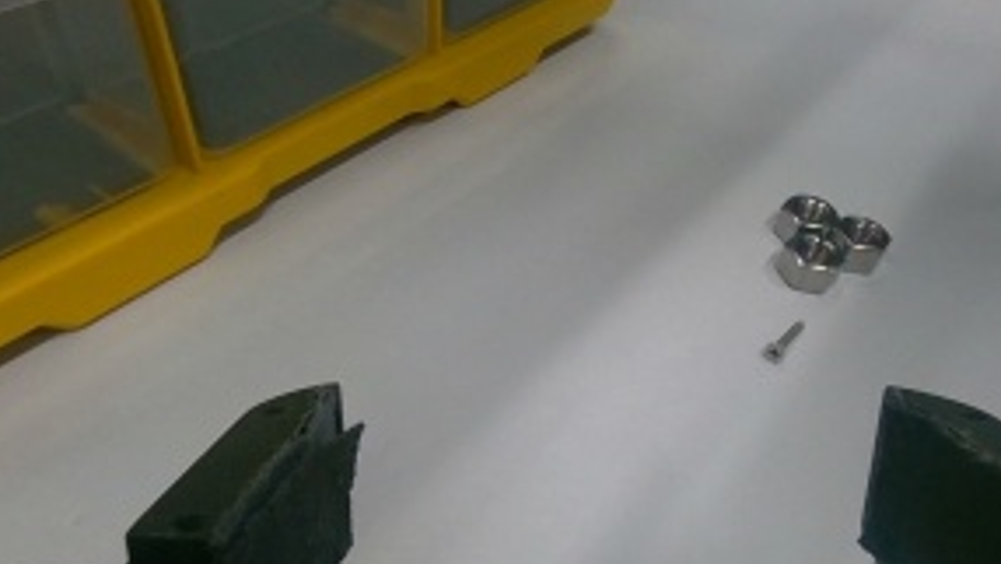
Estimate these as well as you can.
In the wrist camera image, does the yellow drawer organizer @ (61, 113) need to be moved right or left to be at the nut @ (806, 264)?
Right

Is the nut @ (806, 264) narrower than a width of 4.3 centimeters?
Yes

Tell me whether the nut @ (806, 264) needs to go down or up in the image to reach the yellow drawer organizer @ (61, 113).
Up

